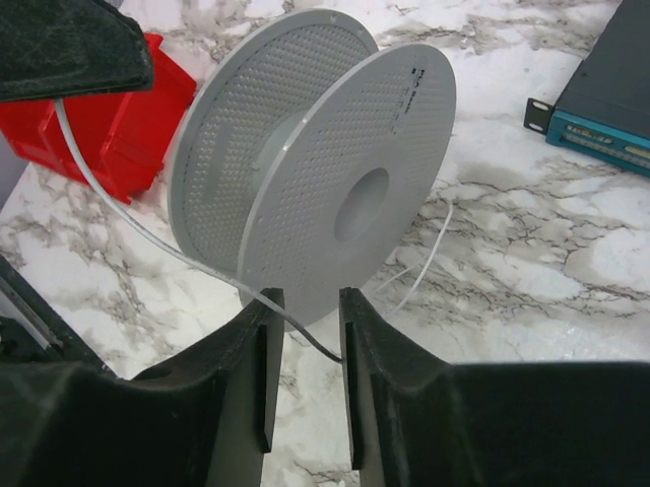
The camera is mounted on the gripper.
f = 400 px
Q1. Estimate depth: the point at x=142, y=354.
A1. 42.6 cm from the camera.

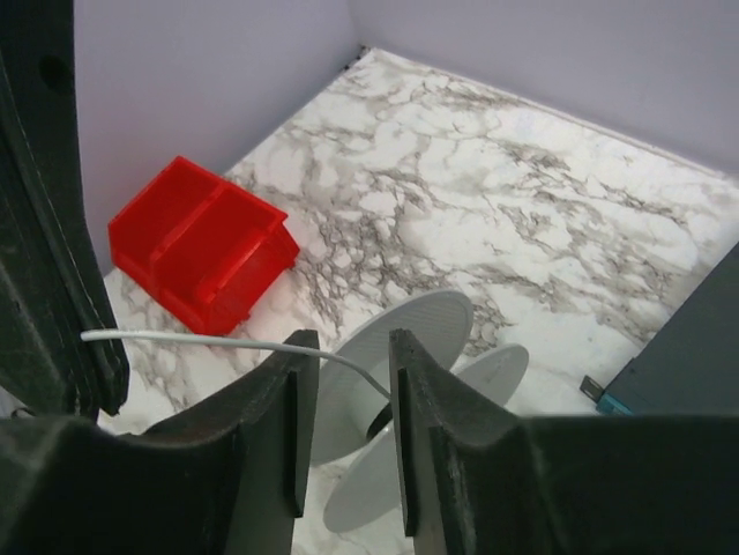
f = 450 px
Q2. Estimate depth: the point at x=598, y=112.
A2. 58.0 cm from the camera.

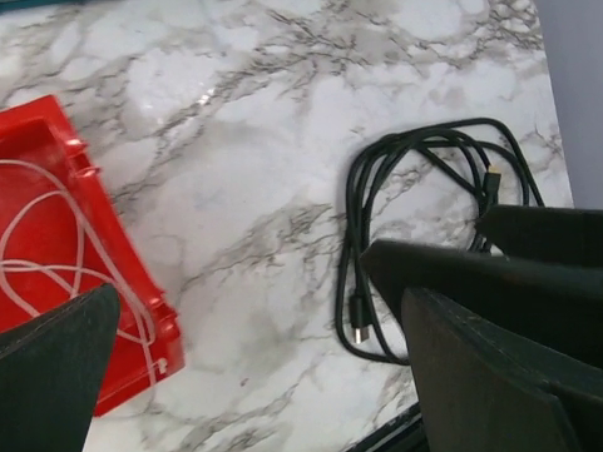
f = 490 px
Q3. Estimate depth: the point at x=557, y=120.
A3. 53.0 cm from the camera.

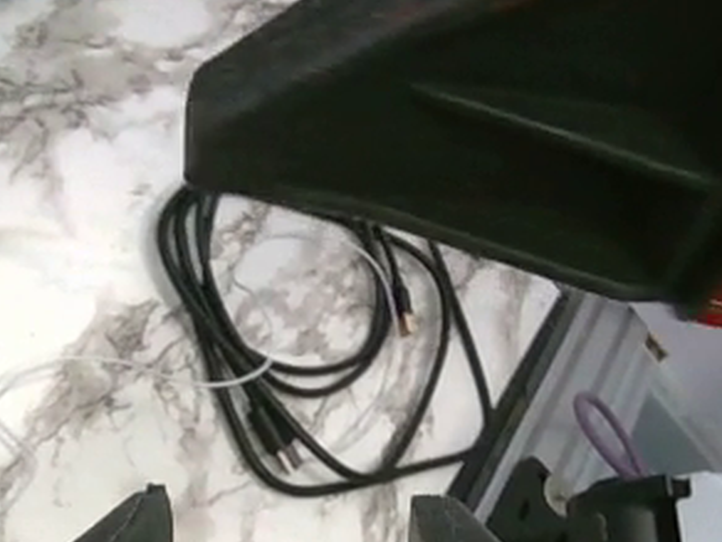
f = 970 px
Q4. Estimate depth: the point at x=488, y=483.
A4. 62.4 cm from the camera.

